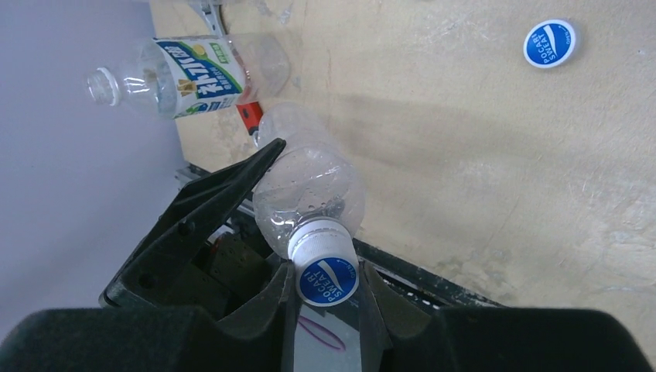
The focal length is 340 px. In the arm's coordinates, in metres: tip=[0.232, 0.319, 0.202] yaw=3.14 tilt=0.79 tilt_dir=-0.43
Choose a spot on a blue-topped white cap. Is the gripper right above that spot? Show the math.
Blue-topped white cap: at (327, 279)
Going straight down, the gripper lands at: (328, 272)
Error right in the image ≈ 0.004 m
Error up in the image ≈ 0.003 m
Image right, in the arm's axes = (cos(yaw), sin(yaw)) = (cos(3.14), sin(3.14)) = (-1.000, 0.002)
Image up, in the arm's axes = (-sin(yaw), cos(yaw)) = (-0.002, -1.000)
Move = error right × image right + error up × image up = 0.004 × (-1.000, 0.002) + 0.003 × (-0.002, -1.000) = (-0.004, -0.003) m
New position = tip + move = (0.232, 0.319) + (-0.004, -0.003) = (0.228, 0.316) m
Length of the move = √((-0.004)² + (-0.003)²) = 0.005 m
Lined up (within 0.02 m)? 0.005 < 0.02, so yes
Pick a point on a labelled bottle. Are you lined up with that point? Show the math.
Labelled bottle: at (186, 77)
Going straight down, the gripper lands at: (328, 272)
Error right in the image ≈ -0.228 m
Error up in the image ≈ 0.060 m
Image right, in the arm's axes = (cos(yaw), sin(yaw)) = (cos(3.14), sin(3.14)) = (-1.000, 0.002)
Image up, in the arm's axes = (-sin(yaw), cos(yaw)) = (-0.002, -1.000)
Move = error right × image right + error up × image up = -0.228 × (-1.000, 0.002) + 0.060 × (-0.002, -1.000) = (0.228, -0.060) m
New position = tip + move = (0.232, 0.319) + (0.228, -0.060) = (0.460, 0.259) m
Length of the move = √(0.228² + (-0.060)²) = 0.236 m
Lined up (within 0.02 m)? 0.236 ≥ 0.02, so no
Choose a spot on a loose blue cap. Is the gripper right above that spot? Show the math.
Loose blue cap: at (550, 43)
Going straight down, the gripper lands at: (328, 272)
Error right in the image ≈ 0.028 m
Error up in the image ≈ 0.090 m
Image right, in the arm's axes = (cos(yaw), sin(yaw)) = (cos(3.14), sin(3.14)) = (-1.000, 0.002)
Image up, in the arm's axes = (-sin(yaw), cos(yaw)) = (-0.002, -1.000)
Move = error right × image right + error up × image up = 0.028 × (-1.000, 0.002) + 0.090 × (-0.002, -1.000) = (-0.028, -0.090) m
New position = tip + move = (0.232, 0.319) + (-0.028, -0.090) = (0.204, 0.229) m
Length of the move = √((-0.028)² + (-0.090)²) = 0.094 m
Lined up (within 0.02 m)? 0.094 ≥ 0.02, so no
